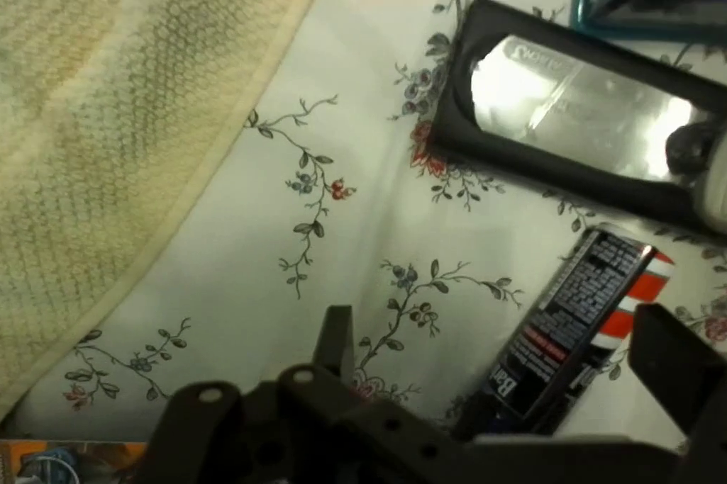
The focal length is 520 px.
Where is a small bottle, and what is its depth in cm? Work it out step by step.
Pixel: (568, 319)
Endpoints: (523, 318), (594, 369)
Size in pixels = sqrt((594 - 523)^2 + (369 - 318)^2) = 87 px
Actual size: about 3.4 cm
Distance from the camera = focal length * actual size / size in pixels = 520 * 3.4 / 87 = 20.3 cm
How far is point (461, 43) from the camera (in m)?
0.188
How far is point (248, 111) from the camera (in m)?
0.195
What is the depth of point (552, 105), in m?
0.194
